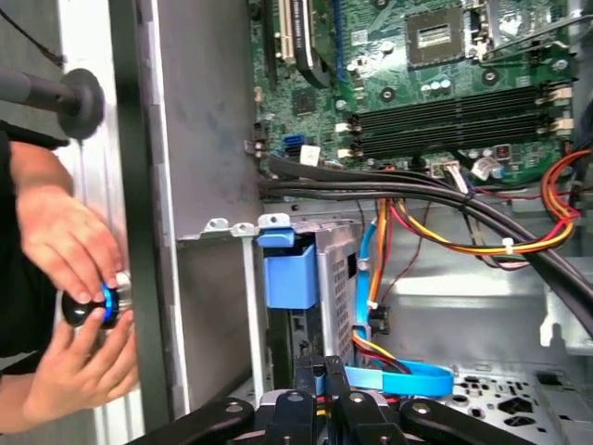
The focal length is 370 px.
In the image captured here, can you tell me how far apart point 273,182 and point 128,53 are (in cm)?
12.9

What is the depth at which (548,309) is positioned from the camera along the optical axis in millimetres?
226

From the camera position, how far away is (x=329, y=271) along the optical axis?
7.67 inches

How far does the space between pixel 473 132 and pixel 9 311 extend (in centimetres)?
77.4

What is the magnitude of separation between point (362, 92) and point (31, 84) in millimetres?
342

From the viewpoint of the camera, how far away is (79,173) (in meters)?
0.453

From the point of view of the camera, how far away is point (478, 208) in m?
0.219

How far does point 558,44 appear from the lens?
24.0cm

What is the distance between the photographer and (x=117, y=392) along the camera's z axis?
421 mm

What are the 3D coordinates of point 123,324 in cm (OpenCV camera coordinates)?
(-19.7, 11.2, 41.4)

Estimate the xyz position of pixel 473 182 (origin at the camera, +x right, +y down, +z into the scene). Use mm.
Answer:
(132, -33, 271)

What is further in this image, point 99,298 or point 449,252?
point 99,298

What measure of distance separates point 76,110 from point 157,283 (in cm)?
34.6

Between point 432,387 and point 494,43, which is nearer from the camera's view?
point 432,387

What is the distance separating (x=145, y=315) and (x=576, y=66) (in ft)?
1.068

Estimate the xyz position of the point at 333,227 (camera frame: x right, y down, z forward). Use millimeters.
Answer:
(22, 1, 223)

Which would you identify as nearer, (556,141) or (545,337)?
(545,337)

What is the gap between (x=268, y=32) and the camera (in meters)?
0.326

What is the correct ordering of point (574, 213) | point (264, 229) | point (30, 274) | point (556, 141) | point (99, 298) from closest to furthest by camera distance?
1. point (264, 229)
2. point (574, 213)
3. point (556, 141)
4. point (99, 298)
5. point (30, 274)

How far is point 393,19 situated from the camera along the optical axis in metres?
0.291

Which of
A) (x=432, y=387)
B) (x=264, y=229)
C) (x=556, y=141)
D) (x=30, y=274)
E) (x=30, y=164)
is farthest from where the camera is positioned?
(x=30, y=274)

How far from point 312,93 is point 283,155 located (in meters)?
0.059

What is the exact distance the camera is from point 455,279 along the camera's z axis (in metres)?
0.300
